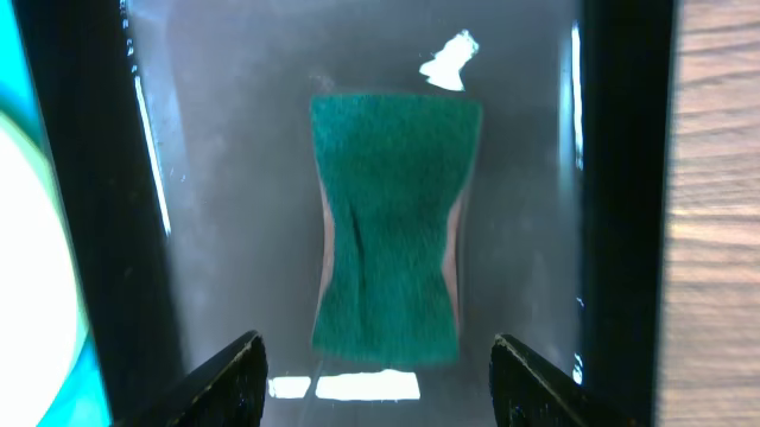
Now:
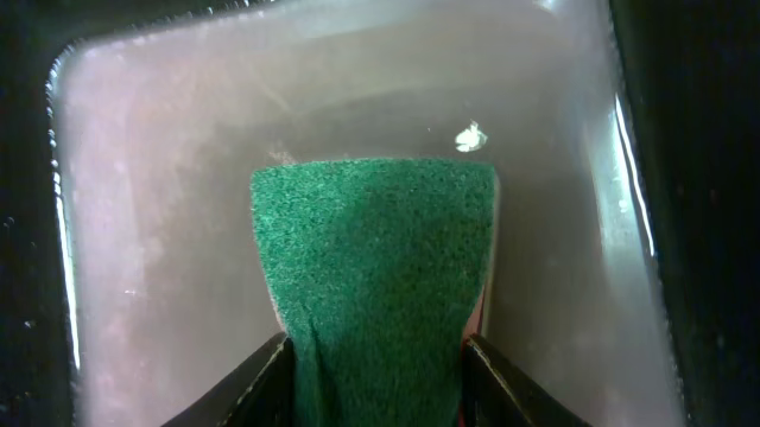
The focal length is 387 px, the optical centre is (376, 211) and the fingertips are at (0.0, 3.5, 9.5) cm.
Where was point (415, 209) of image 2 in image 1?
[425, 131]
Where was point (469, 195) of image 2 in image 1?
[462, 123]
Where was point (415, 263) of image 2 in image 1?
[423, 167]
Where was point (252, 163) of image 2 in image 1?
[298, 80]
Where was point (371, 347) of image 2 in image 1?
[389, 214]
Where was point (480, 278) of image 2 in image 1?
[464, 178]
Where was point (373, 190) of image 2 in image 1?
[399, 117]
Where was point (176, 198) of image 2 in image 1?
[237, 105]
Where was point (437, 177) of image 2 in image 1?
[442, 110]
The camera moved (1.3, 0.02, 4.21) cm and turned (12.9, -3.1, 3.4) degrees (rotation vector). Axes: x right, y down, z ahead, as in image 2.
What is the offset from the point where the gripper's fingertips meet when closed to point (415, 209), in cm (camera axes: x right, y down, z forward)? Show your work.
Match in image 1: (425, 131)
Lens distortion: small
Corrected for the turn = (425, 131) rotated by (-12.9, 3.1, -3.4) degrees = (443, 216)
Disparity in x = 443 - 415 = 28 px
Pixels from centre = 443 - 376 = 67 px
Depth = (focal length * move right - pixels from centre * move ahead) / disparity = (387 * 1.3 - 67 * 4.21) / 28 = (503.1 - 282.07) / 28 = 221.03 / 28 = 7.9 cm
Right of the camera = (x - centre x) * depth / focal length = (415 - 376) * 7.9 / 387 = 0.8 cm
Down from the camera = (y - centre y) * depth / focal length = (209 - 211) * 7.9 / 387 = 0.0 cm
Offset = (right, down, depth) - fingertips = (0.8, 0.0, 7.9) - (0.0, 3.5, 9.5) = (0.8, -3.5, -1.6) cm
Between the fingers? no
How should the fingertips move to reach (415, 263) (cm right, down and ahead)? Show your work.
Match in image 1: (423, 167)
Lens distortion: small
Corrected for the turn = (423, 167) rotated by (-12.9, 3.1, -3.4) degrees = (444, 251)
Disparity in x = 444 - 415 = 29 px
Pixels from centre = 444 - 376 = 68 px
Depth = (focal length * move right - pixels from centre * move ahead) / disparity = (387 * 1.3 - 68 * 4.21) / 29 = (503.1 - 286.28) / 29 = 216.82 / 29 = 7.5 cm
Right of the camera = (x - centre x) * depth / focal length = (415 - 376) * 7.5 / 387 = 0.8 cm
Down from the camera = (y - centre y) * depth / focal length = (263 - 211) * 7.5 / 387 = 1.0 cm
Offset = (right, down, depth) - fingertips = (0.8, 1.0, 7.5) - (0.0, 3.5, 9.5) = (0.8, -2.5, -2.0) cm
Between the fingers? no
